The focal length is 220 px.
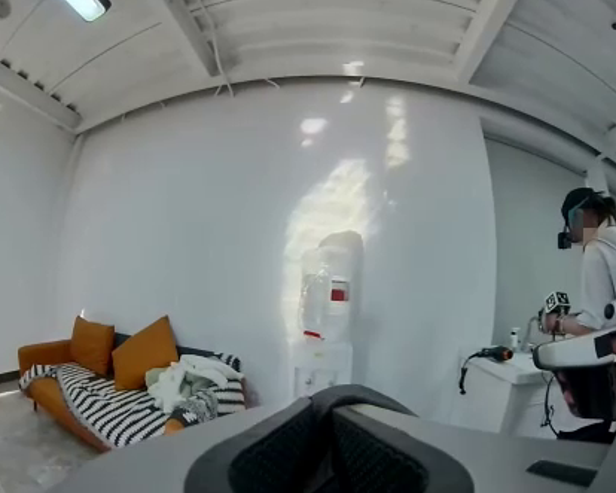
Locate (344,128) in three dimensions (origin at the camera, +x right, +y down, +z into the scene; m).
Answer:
(0.245, -0.830, 1.532)

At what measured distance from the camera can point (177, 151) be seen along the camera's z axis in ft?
5.454

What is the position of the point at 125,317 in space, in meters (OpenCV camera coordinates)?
(-1.419, 0.485, 1.415)

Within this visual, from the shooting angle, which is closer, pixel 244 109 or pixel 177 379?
pixel 177 379

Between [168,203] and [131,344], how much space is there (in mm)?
1031

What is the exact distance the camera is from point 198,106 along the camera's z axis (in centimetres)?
174.6

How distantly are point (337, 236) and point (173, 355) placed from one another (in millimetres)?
1248

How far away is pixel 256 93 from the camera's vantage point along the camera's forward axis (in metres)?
1.697

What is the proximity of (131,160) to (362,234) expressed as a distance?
204.4cm

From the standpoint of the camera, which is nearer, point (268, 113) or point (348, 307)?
point (348, 307)

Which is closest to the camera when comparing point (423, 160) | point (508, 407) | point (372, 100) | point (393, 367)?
point (508, 407)

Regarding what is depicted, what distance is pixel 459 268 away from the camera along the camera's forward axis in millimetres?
1253

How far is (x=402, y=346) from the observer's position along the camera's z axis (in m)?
1.191

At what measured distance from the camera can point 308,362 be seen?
0.932m

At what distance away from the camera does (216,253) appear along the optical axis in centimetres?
143.6

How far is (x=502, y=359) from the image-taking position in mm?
866

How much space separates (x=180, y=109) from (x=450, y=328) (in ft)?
8.835
